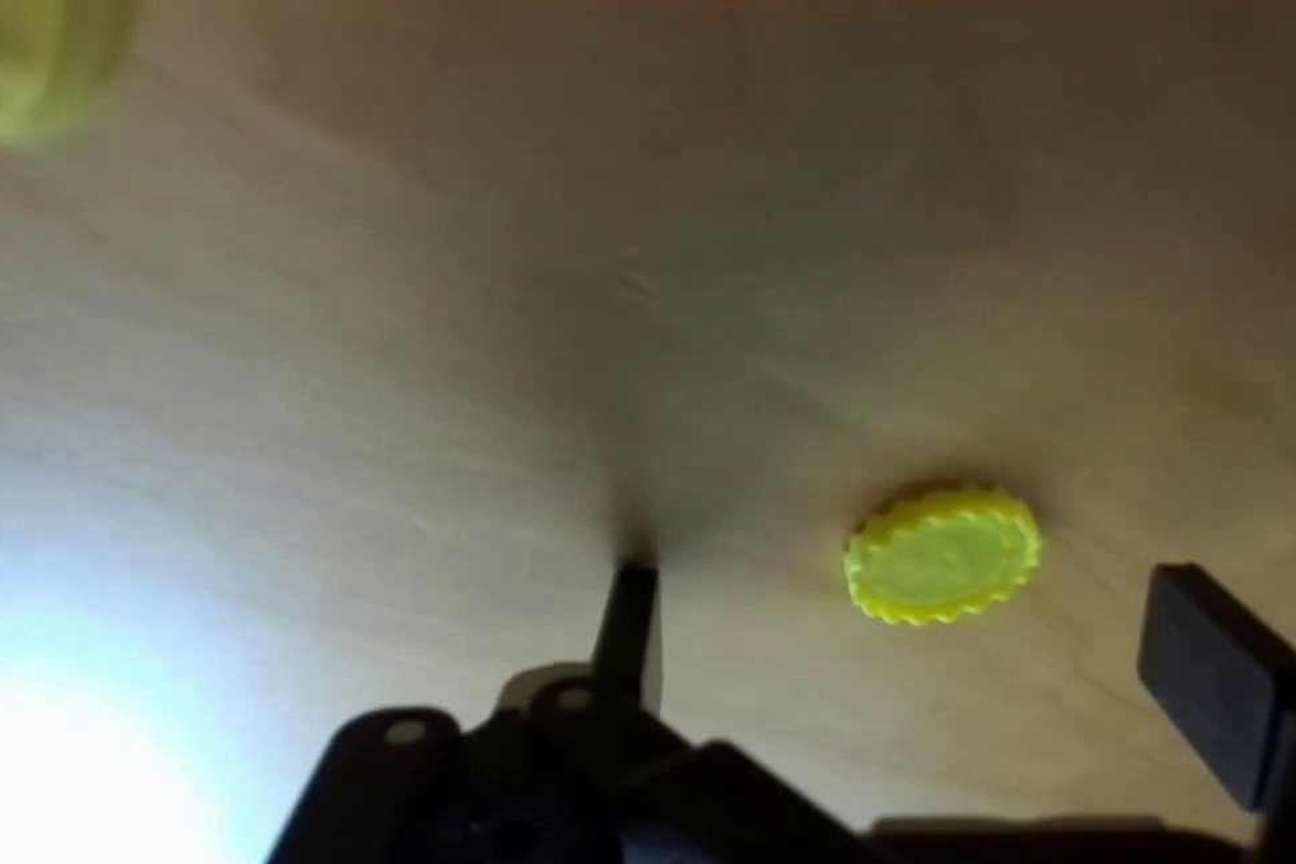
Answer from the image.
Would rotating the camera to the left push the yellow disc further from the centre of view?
yes
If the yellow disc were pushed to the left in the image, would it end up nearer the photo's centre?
yes
